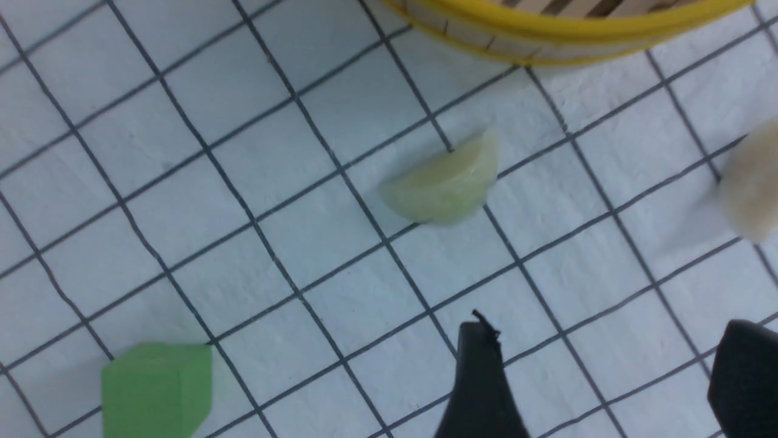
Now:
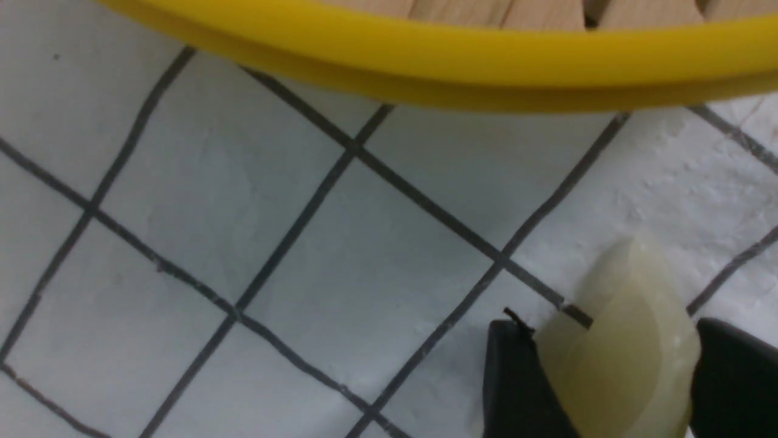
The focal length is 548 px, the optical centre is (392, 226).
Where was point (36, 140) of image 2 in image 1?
out of view
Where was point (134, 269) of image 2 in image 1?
[249, 52]
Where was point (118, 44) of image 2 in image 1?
out of view
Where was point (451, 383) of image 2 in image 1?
[383, 167]
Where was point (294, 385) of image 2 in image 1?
[305, 141]
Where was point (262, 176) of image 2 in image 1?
[332, 30]
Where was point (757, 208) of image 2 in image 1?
[548, 132]
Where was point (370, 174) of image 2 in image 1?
[384, 49]
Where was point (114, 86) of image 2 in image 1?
out of view
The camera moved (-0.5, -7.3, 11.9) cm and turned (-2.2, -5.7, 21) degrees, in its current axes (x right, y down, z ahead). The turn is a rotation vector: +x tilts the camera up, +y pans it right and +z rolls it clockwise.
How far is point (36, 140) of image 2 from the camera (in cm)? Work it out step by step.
Same point in image 1: out of view, so can't triangulate
Depth by eye: about 12.4 cm
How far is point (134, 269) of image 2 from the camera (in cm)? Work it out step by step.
Same point in image 1: (249, 52)
Lens distortion: small
Corrected for the turn = (249, 52) rotated by (2.2, 5.7, -21) degrees = (248, 86)
Disparity in y = 86 - 269 = -183 px
Pixels from centre = 86 - 226 = -140 px
Depth = (focal length * move down - pixels from centre * move ahead) / disparity = (548 * (-7.3) - (-140) * 11.9) / (-183) = (-4000.4 - (-1666)) / (-183) = -2334.4 / (-183) = 12.8 cm
